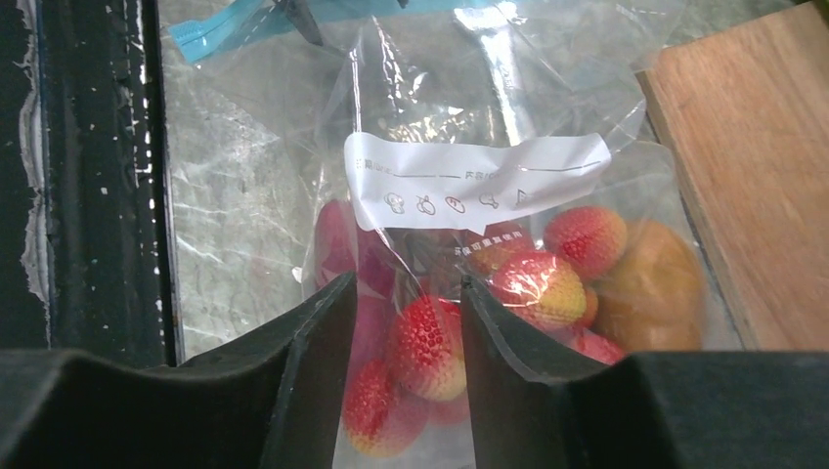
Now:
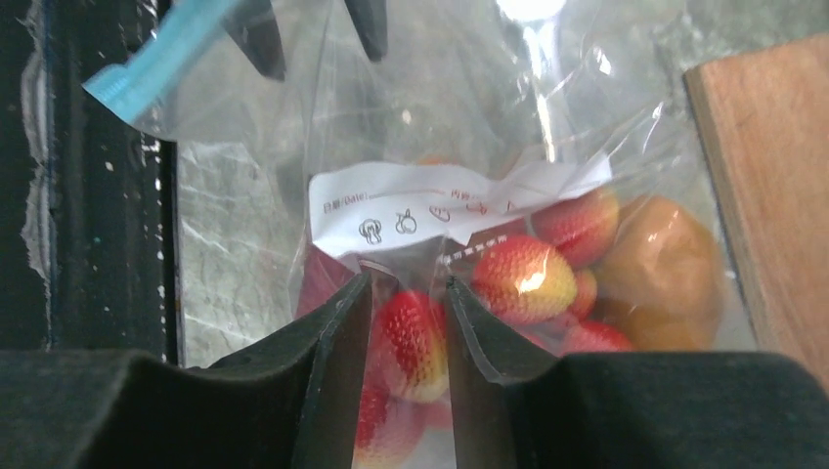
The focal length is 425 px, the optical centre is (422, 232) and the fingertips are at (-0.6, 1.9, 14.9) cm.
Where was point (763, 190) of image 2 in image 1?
[710, 163]
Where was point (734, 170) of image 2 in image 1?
[683, 147]
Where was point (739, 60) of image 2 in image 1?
[674, 50]
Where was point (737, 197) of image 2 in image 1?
[689, 171]
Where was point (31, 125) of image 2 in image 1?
[28, 157]
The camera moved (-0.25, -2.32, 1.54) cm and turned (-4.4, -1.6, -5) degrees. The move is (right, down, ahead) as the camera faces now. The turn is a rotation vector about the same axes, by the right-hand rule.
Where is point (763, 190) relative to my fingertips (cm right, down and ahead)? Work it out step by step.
In image 1: (710, 163)
Lens distortion: small
Corrected for the turn = (710, 163) rotated by (4.4, 1.6, 5) degrees = (738, 154)
Disparity in y = 154 − 190 = -36 px
Pixels from centre = 154 − 232 = -78 px
Depth = (focal length × move down − pixels from centre × move ahead) ÷ disparity = (425 × (-2.32) − (-78) × 1.54) ÷ (-36) = (-986 − (-120.12)) ÷ (-36) = -865.88 ÷ (-36) = 24.1 cm
Right of the camera ≈ 19.6 cm
Down from the camera ≈ -2.4 cm
Offset = (right, down, depth) − fingertips = (19.6, -2.4, 24.1) − (-0.6, 1.9, 14.9) = (20.2, -4.3, 9.2) cm
Between the fingers? no
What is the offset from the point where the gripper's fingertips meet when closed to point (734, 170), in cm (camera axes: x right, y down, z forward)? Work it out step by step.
In image 1: (683, 147)
Lens distortion: small
Corrected for the turn = (683, 147) rotated by (4.4, 1.6, 5) degrees = (712, 135)
Disparity in y = 135 − 170 = -35 px
Pixels from centre = 135 − 232 = -97 px
Depth = (focal length × move down − pixels from centre × move ahead) ÷ disparity = (425 × (-2.32) − (-97) × 1.54) ÷ (-35) = (-986 − (-149.38)) ÷ (-35) = -836.62 ÷ (-35) = 23.9 cm
Right of the camera ≈ 17.8 cm
Down from the camera ≈ -3.5 cm
Offset = (right, down, depth) − fingertips = (17.8, -3.5, 23.9) − (-0.6, 1.9, 14.9) = (18.4, -5.4, 9.0) cm
Between the fingers? no
